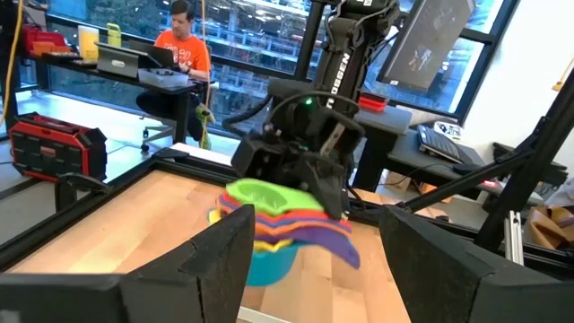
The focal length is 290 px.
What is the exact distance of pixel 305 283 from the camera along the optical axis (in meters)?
0.42

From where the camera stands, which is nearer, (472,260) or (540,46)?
(472,260)

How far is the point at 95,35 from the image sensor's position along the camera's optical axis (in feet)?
5.98

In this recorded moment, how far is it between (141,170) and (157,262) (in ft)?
1.88

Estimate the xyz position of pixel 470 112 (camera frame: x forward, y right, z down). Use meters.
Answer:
(3.049, 1.914, -0.547)

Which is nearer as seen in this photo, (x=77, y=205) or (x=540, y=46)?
(x=77, y=205)

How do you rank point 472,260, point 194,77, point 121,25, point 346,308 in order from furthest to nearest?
point 121,25 → point 194,77 → point 346,308 → point 472,260

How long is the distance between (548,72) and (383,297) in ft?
10.53

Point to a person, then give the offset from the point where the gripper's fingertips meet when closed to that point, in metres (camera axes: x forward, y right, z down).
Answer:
(184, 45), offset (2.055, -0.801, -0.911)

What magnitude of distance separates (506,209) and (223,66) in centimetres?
306.4

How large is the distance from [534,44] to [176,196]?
342.4 centimetres

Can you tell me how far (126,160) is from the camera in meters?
2.31

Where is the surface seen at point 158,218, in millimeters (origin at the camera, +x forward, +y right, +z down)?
(471, -214, 88)

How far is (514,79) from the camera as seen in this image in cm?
275.3

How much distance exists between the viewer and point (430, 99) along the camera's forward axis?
127.15 inches

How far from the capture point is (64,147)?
5.723 ft

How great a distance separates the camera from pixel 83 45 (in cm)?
179.5

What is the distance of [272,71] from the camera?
3.15m
